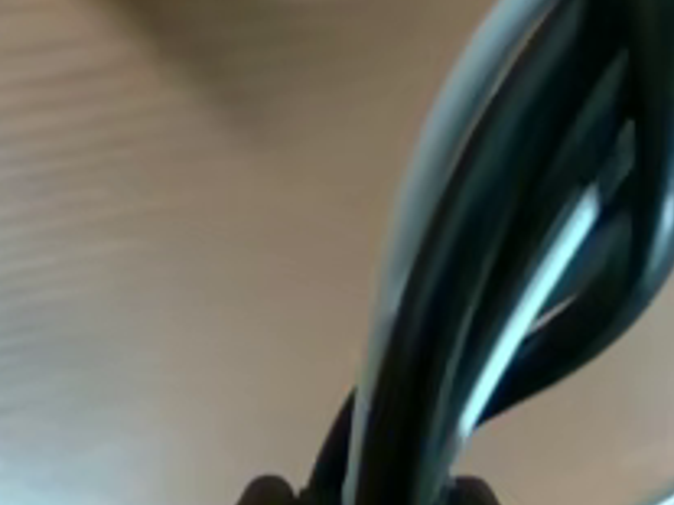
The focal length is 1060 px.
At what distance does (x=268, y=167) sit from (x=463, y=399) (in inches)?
6.36

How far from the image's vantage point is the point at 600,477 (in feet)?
1.092

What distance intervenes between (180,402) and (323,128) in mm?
70

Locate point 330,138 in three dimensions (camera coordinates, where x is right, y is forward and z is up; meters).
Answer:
(-0.001, 0.245, 0.027)

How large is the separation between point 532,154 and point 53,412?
6.74 inches

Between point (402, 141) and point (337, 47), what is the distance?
31 millimetres

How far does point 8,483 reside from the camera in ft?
0.745

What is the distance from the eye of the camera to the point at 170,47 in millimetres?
218

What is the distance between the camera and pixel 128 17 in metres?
0.212

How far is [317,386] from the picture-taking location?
0.263 meters

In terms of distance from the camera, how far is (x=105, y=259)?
22.4cm

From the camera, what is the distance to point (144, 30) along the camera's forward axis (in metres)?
0.214

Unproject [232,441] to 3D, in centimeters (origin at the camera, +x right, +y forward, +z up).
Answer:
(-2.4, 25.5, -4.4)

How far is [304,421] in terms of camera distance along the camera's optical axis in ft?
0.868

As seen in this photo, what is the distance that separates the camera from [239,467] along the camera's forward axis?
25.8cm

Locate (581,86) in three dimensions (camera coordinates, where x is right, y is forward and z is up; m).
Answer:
(0.019, 0.080, 0.013)

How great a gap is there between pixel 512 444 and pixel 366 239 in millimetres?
87

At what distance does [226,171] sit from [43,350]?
53 millimetres
